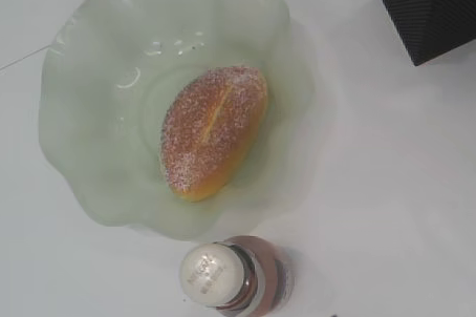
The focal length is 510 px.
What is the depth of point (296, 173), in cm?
42.6
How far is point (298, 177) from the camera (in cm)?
42.5
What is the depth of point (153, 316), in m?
0.43
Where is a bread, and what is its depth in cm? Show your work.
Location: (214, 117)
Edge pixels: (172, 189), (248, 67)
Size in the image = sqrt((248 - 172)^2 + (189 - 67)^2) = 144 px
Physical size: about 11.1 cm
Distance = focal length * physical size / size in the image = 510 * 11.1 / 144 = 39.3 cm
